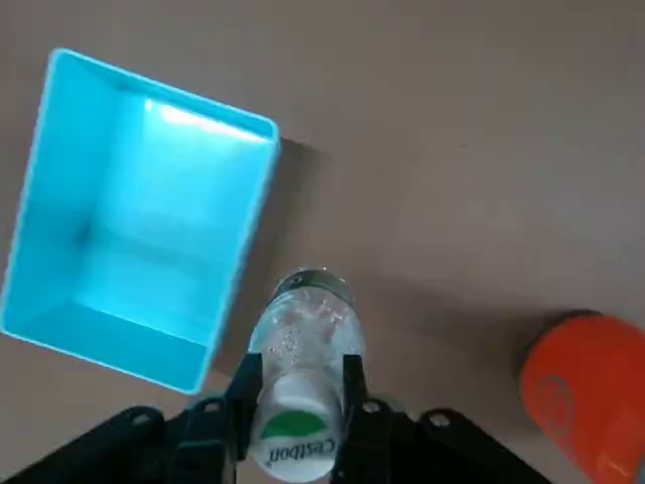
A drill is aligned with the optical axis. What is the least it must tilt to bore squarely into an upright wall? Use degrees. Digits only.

81

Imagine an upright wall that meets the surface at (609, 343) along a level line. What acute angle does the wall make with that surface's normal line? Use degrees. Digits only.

88

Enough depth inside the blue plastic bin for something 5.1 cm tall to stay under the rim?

Yes.

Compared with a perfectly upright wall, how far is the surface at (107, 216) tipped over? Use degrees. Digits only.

89

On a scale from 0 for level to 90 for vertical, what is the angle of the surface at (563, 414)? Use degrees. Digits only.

89

